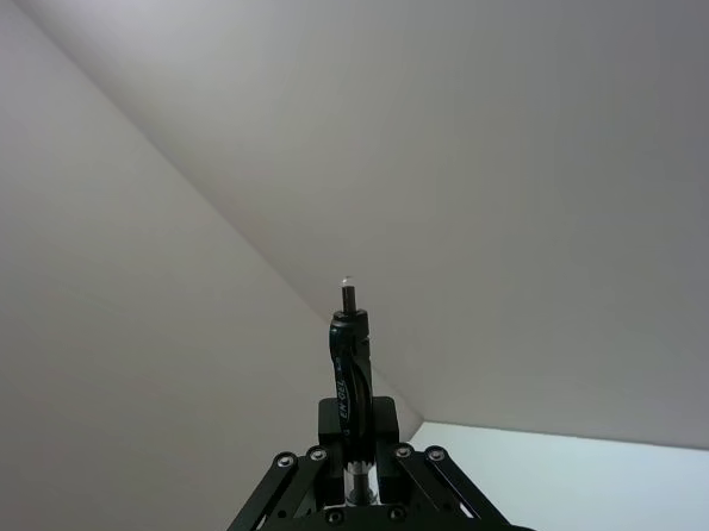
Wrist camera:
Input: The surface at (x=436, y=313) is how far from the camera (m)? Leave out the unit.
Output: 0.616
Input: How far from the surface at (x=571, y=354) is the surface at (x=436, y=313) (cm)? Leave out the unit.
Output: 18.4
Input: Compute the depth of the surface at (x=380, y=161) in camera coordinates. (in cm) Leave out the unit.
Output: 46.5
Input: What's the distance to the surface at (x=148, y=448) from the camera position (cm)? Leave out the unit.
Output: 81.3
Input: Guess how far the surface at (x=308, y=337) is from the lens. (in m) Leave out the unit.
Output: 0.986
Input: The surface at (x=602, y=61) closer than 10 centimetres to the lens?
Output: No.
